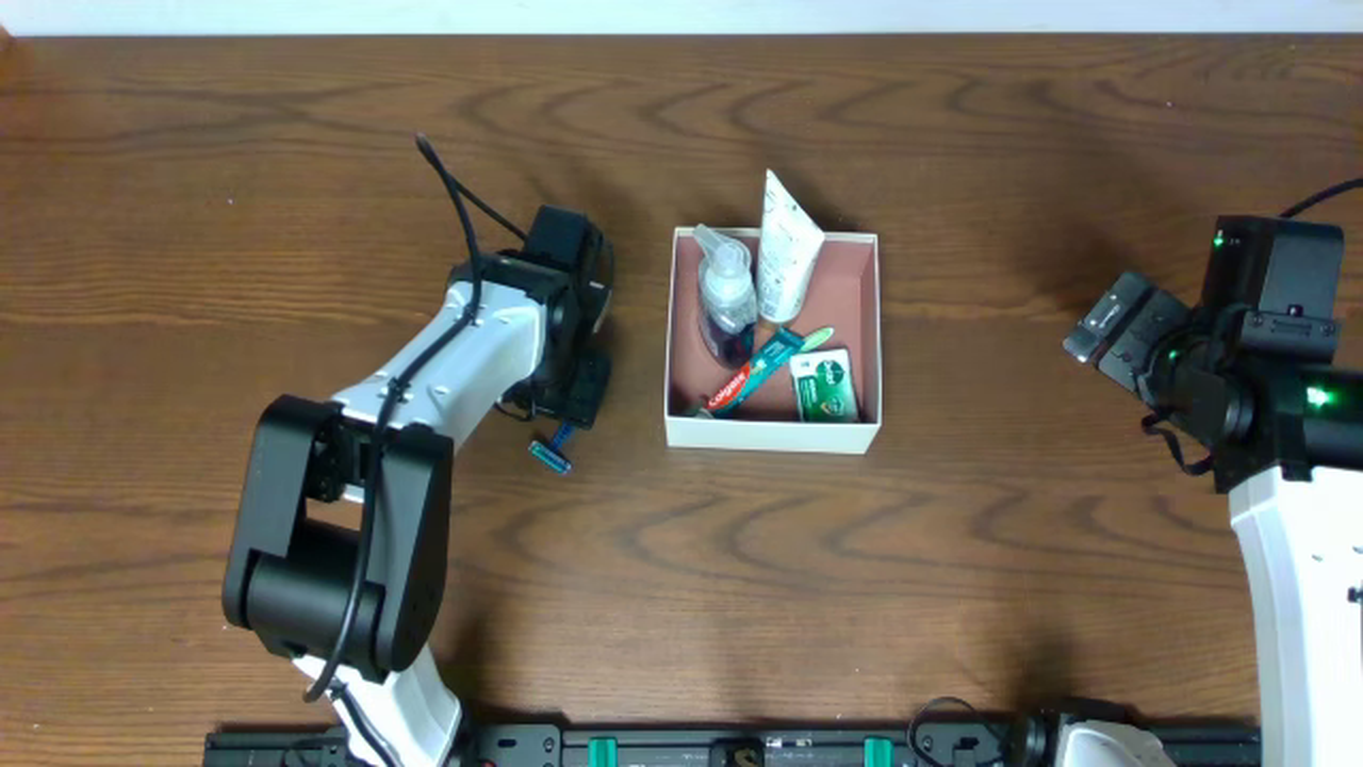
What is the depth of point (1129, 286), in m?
0.655
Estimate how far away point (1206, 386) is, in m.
0.497
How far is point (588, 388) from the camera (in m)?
0.832
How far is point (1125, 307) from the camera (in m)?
0.658
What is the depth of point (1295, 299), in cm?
50.7
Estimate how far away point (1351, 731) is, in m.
0.407
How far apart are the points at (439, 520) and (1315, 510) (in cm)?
41.7
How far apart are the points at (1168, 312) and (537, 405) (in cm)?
48.5
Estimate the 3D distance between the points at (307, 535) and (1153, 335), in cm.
53.1
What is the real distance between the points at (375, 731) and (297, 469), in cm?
21.6
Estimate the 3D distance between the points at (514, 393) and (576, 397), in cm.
5.3
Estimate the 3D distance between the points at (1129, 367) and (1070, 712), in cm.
25.2
